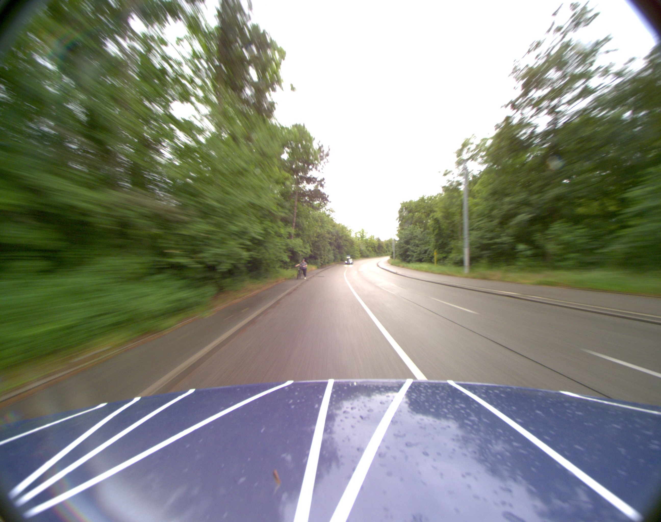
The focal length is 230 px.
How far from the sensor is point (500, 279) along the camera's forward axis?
13.9 meters

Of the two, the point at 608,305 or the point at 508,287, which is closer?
the point at 608,305

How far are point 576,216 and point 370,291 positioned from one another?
16688 mm

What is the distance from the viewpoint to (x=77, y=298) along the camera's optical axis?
385 cm

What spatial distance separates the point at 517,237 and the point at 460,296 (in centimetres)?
996

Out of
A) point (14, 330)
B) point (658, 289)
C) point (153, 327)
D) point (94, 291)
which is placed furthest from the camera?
point (658, 289)

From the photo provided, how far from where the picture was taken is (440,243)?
32851 mm

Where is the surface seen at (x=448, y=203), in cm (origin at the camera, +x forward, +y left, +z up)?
(2540, -1281, 655)

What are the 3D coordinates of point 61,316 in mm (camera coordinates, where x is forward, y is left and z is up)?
(3439, 4001, -777)

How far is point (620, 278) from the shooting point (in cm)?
792

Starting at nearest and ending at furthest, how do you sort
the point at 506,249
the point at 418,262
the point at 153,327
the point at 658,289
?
the point at 153,327, the point at 658,289, the point at 506,249, the point at 418,262

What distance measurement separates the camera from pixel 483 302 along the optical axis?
28.5 feet

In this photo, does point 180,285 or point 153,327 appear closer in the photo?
point 153,327

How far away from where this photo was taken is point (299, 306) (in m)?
8.66

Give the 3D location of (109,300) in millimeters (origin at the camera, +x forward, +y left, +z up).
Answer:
(4195, 4018, -666)

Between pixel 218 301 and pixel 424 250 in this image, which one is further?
pixel 424 250

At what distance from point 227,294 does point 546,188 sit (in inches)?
739

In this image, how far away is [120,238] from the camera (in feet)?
20.2

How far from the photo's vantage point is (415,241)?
135ft

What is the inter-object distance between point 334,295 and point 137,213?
7.98 metres

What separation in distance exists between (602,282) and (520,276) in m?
4.15

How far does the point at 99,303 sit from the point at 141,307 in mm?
885

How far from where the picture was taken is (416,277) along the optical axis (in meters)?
20.3
